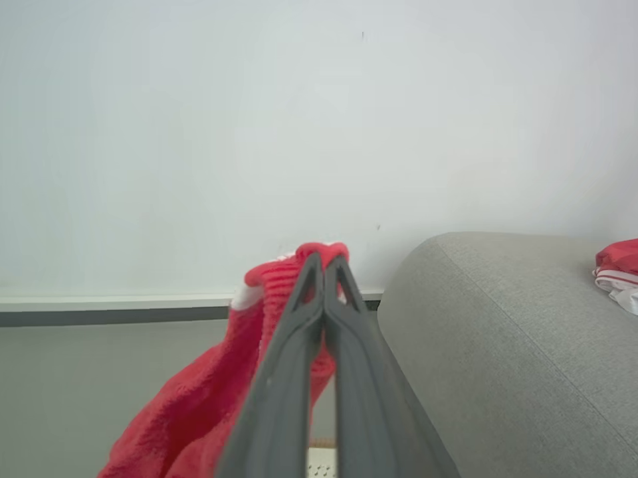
Q1. does the point at [106, 27] sit closer to the lens than the point at [21, 325] does
Return a boolean.
A1. true

Q2. What's the distance from my viewpoint to the point at [34, 161]? (Unit: cm) Use a full sentence.
A2. The distance between the lens and the point at [34, 161] is 46.8 cm.

Q3. I want to know how far the point at [635, 127] is from the point at [6, 272]. (Unit: cm) Use a full sentence.
A3. The actual distance between the point at [635, 127] and the point at [6, 272] is close to 140.6 cm.

Q4. how far the point at [34, 161] from the point at [354, 167]
(Unit: cm) Use a full sentence.
A4. Between the point at [34, 161] and the point at [354, 167], the distance is 51.9 cm.

Q5. Please tell me whether the point at [32, 117] or the point at [6, 272] is farther from the camera. Use a full sentence.
A5. Given the point at [32, 117] and the point at [6, 272], the farther one from the lens is the point at [6, 272].

Q6. camera to the point at [354, 167] longer than camera to the point at [635, 127]? Return a boolean.
A6. false

